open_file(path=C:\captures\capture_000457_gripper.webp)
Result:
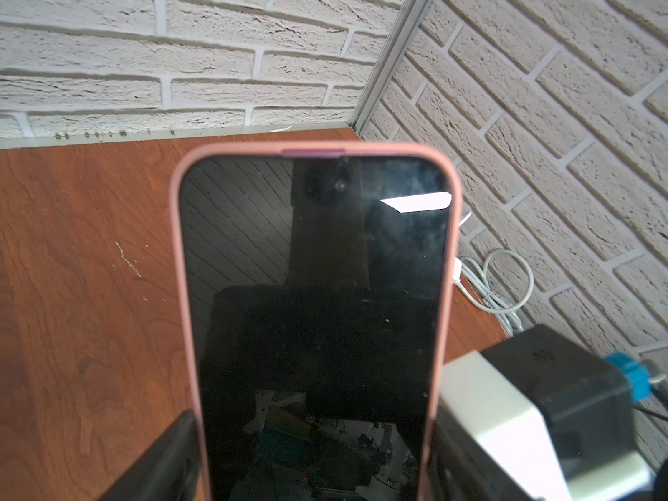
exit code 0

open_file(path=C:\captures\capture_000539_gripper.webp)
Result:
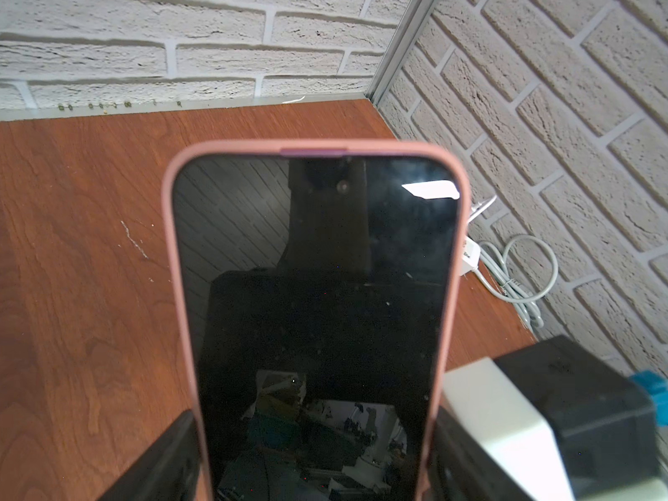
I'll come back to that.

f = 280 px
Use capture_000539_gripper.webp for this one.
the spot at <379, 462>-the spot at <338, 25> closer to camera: spot at <379, 462>
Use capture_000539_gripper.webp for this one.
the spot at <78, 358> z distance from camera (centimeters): 23
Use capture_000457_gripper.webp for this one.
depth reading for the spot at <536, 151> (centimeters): 45
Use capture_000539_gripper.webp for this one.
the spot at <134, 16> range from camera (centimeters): 32
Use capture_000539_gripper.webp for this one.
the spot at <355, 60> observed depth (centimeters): 54
